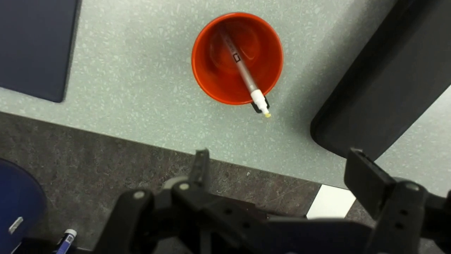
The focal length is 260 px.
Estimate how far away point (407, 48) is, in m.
0.274
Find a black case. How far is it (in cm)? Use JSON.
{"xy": [380, 84], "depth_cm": 29.3}
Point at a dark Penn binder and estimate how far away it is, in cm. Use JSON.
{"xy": [35, 46], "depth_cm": 31.3}
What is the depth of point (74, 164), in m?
1.302
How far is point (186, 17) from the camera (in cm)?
30.8
